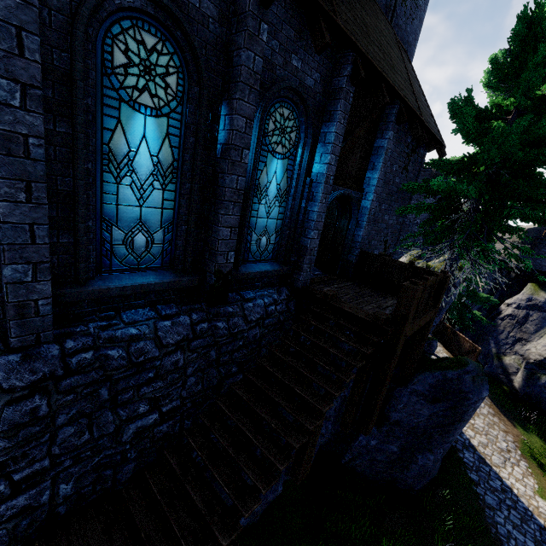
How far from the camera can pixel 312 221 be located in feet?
24.1

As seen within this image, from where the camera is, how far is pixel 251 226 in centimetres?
640

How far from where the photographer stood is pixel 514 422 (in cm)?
1602

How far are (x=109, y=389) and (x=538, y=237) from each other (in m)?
30.7

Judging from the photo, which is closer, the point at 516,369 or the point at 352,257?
the point at 352,257

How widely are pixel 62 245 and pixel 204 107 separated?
3072 mm

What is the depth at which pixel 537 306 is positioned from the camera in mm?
20828

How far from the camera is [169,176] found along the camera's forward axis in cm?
468

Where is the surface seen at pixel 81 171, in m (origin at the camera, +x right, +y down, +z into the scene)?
(-2.56, -1.36, 3.65)

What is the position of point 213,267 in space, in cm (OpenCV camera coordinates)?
(-119, -11, 546)

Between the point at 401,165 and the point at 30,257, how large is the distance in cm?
1196

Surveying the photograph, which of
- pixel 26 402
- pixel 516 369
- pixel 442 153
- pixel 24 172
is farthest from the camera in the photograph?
pixel 516 369

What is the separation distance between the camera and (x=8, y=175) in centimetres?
296

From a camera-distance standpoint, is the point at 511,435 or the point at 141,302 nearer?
the point at 141,302

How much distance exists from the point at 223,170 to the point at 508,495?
17.3 m

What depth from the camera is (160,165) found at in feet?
14.9

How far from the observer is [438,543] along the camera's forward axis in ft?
31.2

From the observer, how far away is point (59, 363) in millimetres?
3832

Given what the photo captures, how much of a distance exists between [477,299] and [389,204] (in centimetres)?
1606

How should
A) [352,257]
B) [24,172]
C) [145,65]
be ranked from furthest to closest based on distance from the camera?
[352,257] > [145,65] > [24,172]

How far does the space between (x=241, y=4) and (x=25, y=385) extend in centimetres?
640

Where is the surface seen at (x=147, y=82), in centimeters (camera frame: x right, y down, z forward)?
(-185, -281, 402)
